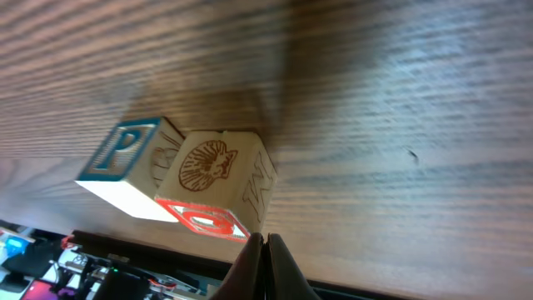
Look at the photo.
I'm curious how wide the pale wooden block near (217, 186) is. I need it in centimeters.
3.9 centimetres
